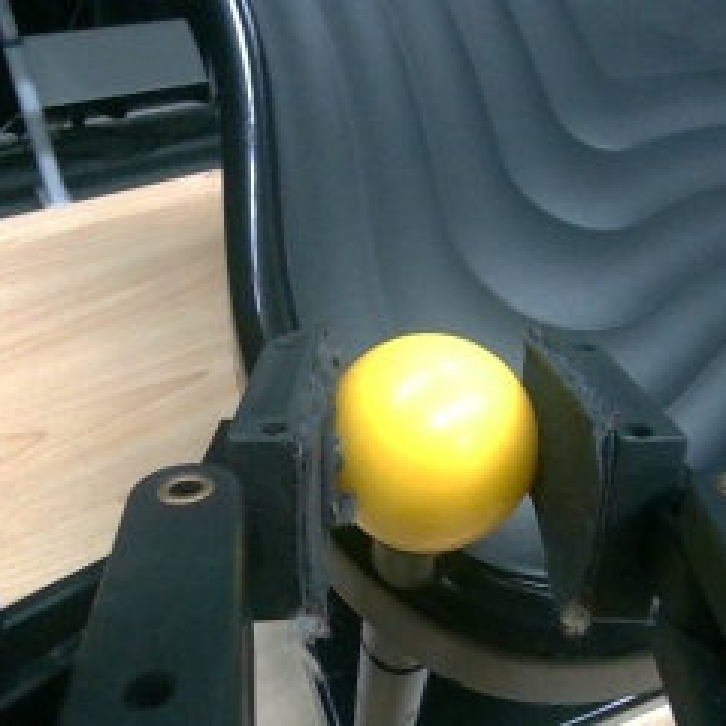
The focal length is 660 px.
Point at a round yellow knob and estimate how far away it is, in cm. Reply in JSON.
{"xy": [431, 440], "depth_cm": 8.8}
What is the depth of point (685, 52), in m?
0.229
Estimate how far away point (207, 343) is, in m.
0.319
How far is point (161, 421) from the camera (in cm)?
27.8
